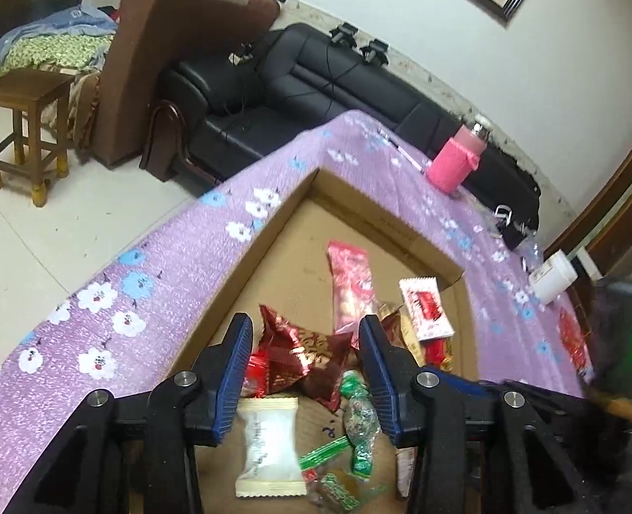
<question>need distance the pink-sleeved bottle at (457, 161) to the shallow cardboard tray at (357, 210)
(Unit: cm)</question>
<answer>38.2 cm.</answer>
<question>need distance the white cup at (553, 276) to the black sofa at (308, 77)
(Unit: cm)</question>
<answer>138.1 cm.</answer>
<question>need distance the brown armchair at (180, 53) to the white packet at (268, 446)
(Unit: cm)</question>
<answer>138.0 cm.</answer>
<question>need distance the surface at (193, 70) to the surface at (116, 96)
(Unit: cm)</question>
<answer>33.8 cm.</answer>
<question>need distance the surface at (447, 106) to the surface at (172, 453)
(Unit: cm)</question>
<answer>186.7 cm.</answer>
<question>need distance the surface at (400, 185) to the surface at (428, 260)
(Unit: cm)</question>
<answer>20.1 cm.</answer>
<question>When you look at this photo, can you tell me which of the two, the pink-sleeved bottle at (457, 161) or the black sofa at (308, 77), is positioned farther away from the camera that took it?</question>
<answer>The black sofa.</answer>
